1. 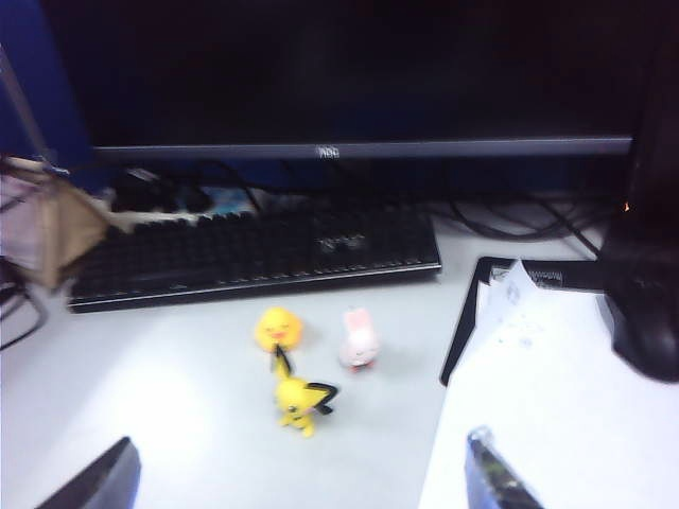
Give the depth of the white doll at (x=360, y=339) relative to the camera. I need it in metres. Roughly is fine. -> 0.40 meters
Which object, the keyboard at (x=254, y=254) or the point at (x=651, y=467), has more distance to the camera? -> the keyboard at (x=254, y=254)
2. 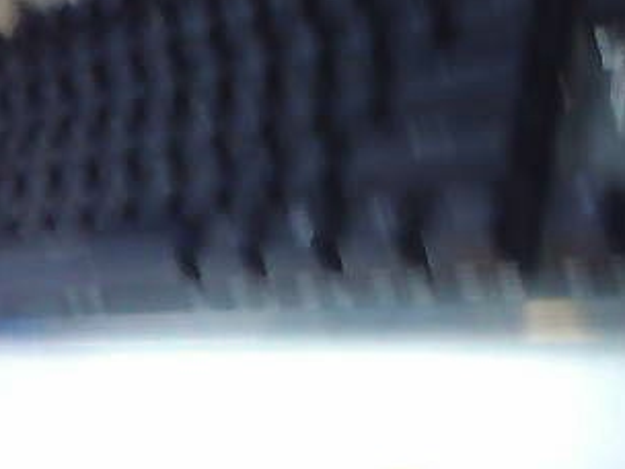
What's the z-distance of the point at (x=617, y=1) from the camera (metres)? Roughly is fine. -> 0.20 meters
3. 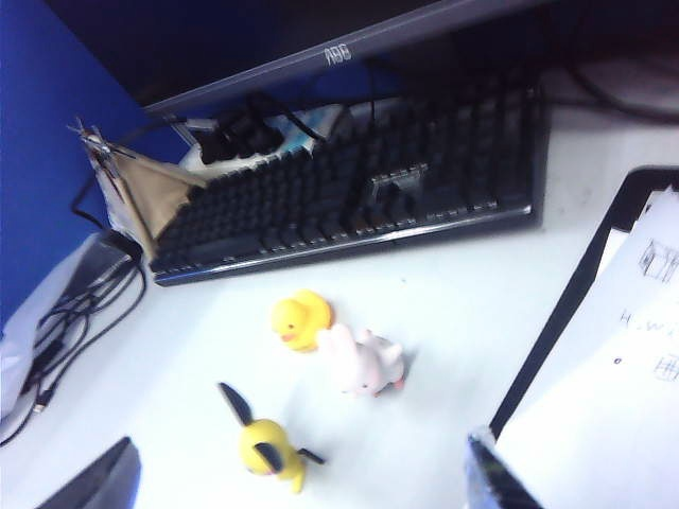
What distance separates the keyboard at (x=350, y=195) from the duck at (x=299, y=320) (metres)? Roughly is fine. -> 0.12 meters
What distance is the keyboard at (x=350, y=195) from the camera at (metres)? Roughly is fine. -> 0.41 meters
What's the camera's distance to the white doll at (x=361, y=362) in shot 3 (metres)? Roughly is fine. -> 0.27 meters
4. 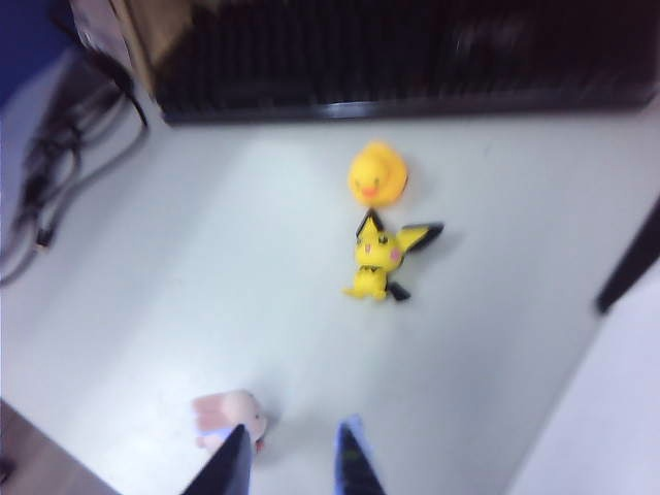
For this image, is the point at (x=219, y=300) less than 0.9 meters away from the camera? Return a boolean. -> true
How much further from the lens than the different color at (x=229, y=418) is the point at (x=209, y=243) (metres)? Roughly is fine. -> 0.16 meters
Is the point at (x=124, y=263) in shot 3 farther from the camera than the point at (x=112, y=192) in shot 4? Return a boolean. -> true
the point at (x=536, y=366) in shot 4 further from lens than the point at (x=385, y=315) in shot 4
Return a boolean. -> false
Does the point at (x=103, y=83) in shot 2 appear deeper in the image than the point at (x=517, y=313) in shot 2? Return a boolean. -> true
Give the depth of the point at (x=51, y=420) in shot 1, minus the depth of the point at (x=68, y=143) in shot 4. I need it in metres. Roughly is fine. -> -0.09 meters
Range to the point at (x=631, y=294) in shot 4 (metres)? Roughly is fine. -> 0.27 meters
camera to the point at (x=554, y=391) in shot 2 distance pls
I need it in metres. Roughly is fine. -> 0.21 meters
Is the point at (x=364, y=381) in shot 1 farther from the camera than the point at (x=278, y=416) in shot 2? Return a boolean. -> true
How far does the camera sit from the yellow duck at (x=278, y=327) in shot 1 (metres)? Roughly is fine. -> 0.45 meters
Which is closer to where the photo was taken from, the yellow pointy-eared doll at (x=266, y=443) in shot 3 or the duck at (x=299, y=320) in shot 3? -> the yellow pointy-eared doll
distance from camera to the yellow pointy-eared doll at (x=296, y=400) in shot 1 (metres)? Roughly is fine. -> 0.37 meters
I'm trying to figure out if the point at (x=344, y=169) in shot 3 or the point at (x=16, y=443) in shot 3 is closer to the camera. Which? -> the point at (x=344, y=169) in shot 3
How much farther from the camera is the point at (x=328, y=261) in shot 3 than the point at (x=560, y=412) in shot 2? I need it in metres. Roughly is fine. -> 0.23 meters
